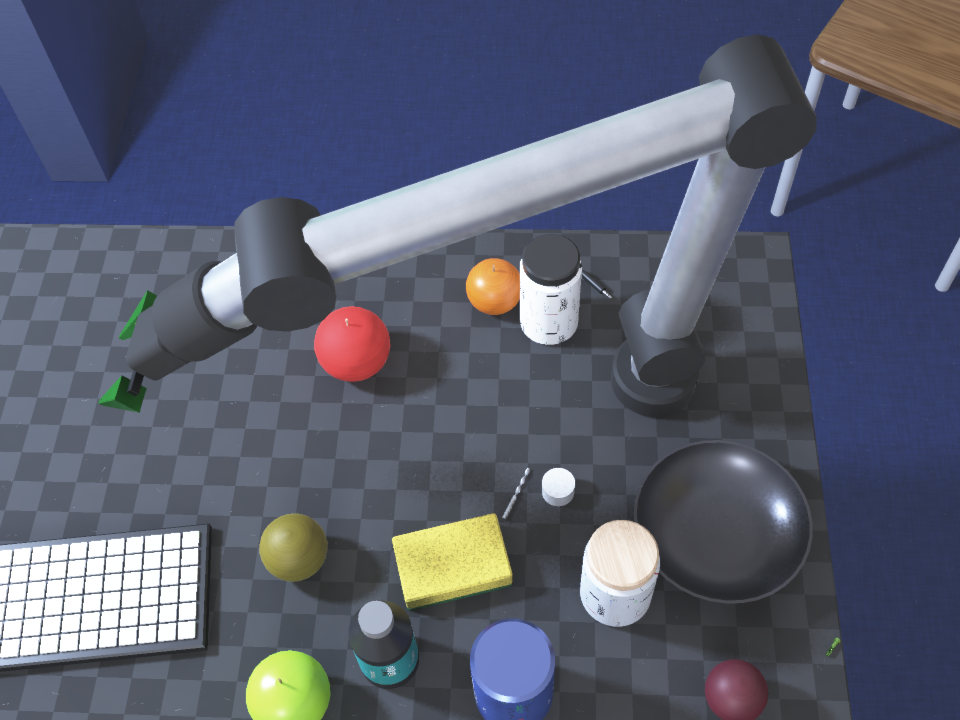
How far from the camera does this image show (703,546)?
113.3 cm

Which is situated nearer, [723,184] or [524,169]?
[524,169]

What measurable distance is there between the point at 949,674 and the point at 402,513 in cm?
124.4

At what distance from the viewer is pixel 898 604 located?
2014 mm

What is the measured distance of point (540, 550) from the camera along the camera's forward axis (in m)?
1.141

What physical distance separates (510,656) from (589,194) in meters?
0.402

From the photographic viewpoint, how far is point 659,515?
1.145 meters

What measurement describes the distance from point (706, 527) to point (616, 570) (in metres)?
0.171

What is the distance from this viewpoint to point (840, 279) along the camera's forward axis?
2.391m

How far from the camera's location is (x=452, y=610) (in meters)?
1.111

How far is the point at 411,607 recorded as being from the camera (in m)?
1.103

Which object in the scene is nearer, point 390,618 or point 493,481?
point 390,618

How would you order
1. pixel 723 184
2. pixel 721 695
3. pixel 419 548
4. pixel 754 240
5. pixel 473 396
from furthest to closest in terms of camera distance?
pixel 754 240
pixel 473 396
pixel 419 548
pixel 721 695
pixel 723 184

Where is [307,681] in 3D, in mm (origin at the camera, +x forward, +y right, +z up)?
(1013, -155, -289)

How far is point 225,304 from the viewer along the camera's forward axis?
878 millimetres

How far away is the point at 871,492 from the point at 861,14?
0.913 metres

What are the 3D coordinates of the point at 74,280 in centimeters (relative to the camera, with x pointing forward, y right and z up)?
(134.2, -48.3, 9.5)
